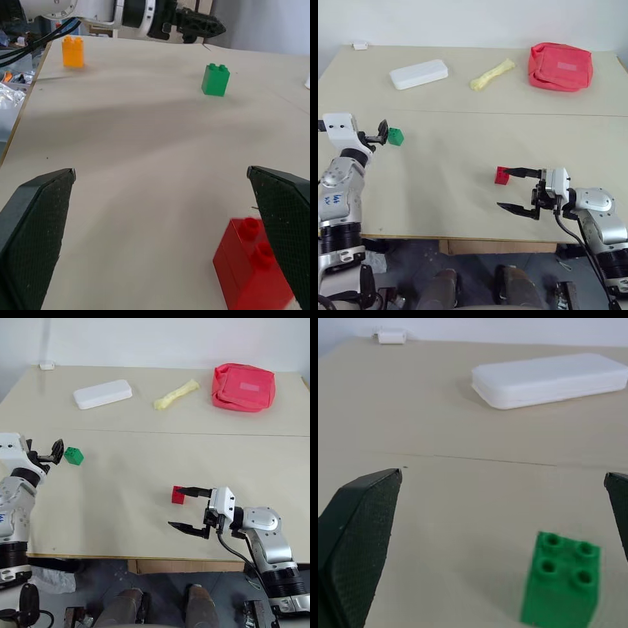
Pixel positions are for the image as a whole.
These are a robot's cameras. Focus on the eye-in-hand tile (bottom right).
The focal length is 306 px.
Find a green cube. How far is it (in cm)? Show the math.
Position in the image: (560, 597)
Edge pixels: (527, 578), (598, 595)
Apparent size = sqrt((598 - 527)^2 + (595 - 578)^2) = 73 px
Real size: about 3.2 cm
Distance from the camera = focal length * real size / apparent size = 306 * 3.2 / 73 = 13.4 cm
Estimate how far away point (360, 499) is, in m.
0.070
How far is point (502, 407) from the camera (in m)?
0.371
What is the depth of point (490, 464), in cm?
28.2
